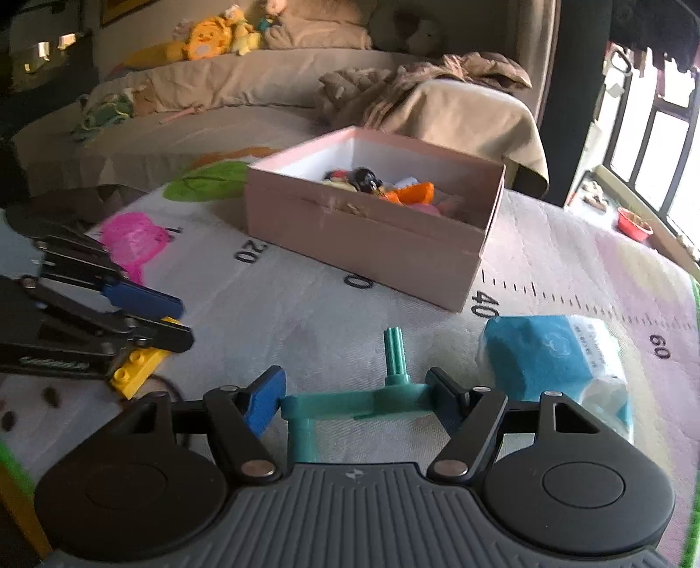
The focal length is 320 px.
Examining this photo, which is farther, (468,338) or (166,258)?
(166,258)

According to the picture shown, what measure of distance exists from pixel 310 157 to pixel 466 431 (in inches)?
12.57

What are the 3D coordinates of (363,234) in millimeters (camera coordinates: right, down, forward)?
(7, -44, 231)

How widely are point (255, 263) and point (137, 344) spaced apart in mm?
129

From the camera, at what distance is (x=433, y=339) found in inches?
8.42

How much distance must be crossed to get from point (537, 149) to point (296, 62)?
105.8 centimetres

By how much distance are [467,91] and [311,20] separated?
0.979 metres

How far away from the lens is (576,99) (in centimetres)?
78.7

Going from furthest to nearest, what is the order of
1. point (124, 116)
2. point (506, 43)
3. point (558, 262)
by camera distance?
point (124, 116) > point (506, 43) > point (558, 262)

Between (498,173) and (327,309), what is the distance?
253 mm

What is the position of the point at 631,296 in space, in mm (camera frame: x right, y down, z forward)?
(305, 1, 264)

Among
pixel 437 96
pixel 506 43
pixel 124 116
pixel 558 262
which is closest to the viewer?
pixel 558 262

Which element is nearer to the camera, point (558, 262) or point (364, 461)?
point (364, 461)

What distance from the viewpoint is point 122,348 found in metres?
0.134

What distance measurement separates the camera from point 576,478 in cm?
4.6

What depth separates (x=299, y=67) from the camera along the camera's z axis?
1095 millimetres

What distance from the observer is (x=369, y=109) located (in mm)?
650

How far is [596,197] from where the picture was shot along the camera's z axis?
2.137m

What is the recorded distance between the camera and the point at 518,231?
343mm

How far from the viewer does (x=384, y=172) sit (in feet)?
1.295

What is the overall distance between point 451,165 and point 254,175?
0.228 meters

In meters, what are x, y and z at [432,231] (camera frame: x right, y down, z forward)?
(0.051, -0.042, 0.206)

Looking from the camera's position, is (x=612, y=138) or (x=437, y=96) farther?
(x=612, y=138)
